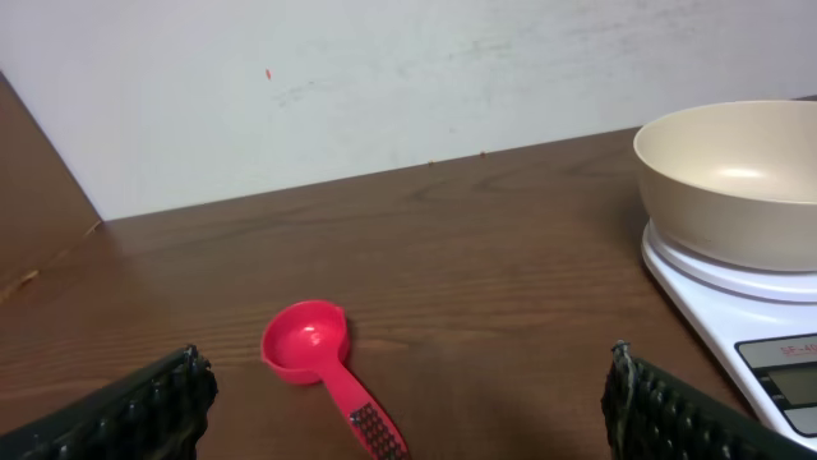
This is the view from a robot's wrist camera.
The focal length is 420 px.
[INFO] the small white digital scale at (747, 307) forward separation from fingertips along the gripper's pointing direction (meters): 0.14
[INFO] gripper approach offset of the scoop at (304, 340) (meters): 0.19
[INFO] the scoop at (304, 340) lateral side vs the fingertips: left
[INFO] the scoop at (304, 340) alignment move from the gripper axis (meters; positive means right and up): (-0.09, -0.15)
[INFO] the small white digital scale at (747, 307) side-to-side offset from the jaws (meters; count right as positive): 0.21
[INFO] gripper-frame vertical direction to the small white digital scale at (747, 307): down
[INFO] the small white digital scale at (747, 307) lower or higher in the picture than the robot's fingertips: higher
